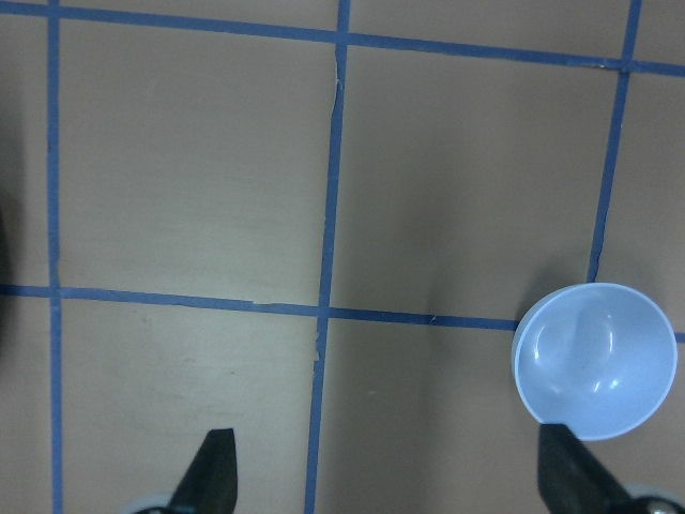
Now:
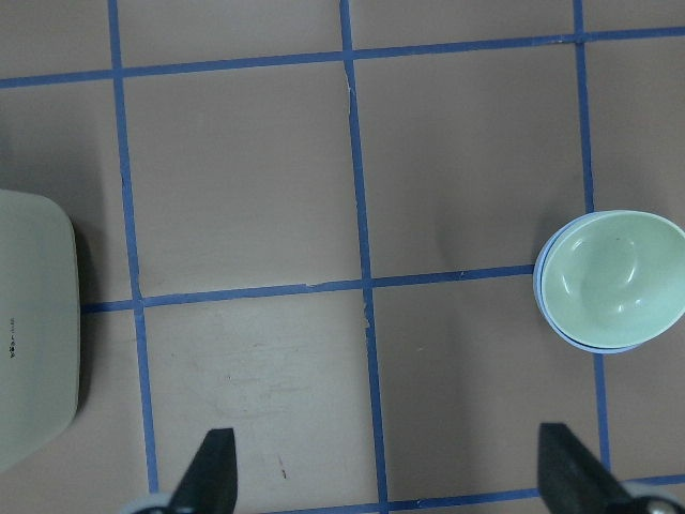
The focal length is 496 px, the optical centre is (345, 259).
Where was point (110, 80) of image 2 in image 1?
[44, 19]
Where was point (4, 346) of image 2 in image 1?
out of view
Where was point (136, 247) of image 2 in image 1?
[58, 229]
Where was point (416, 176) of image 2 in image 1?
[401, 198]
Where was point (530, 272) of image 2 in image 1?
[512, 329]
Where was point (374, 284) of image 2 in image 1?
[331, 314]
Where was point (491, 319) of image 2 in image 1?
[455, 372]
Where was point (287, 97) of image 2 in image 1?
[261, 77]
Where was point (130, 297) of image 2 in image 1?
[46, 283]
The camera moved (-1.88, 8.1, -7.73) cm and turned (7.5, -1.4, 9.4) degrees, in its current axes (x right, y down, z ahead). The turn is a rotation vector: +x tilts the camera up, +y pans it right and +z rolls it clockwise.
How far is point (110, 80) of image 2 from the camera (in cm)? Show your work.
Same point in image 1: (44, 19)
Lens distortion: small
Corrected for the turn = (44, 19) rotated by (-7.5, 1.4, -9.4) degrees = (46, 144)
Parallax in x = 46 - 110 = -64 px
Pixels from centre = 46 - 345 = -299 px
Depth = (focal length · move right - pixels from centre · move ahead) / parallax = (496 · (-1.88) - (-299) · (-7.73)) / (-64) = (-932.48 - 2311.27) / (-64) = -3243.75 / (-64) = 50.7 cm
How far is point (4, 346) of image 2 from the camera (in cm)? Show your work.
Same point in image 1: out of view, so can't triangulate
Estimated depth ≈ 38.7 cm
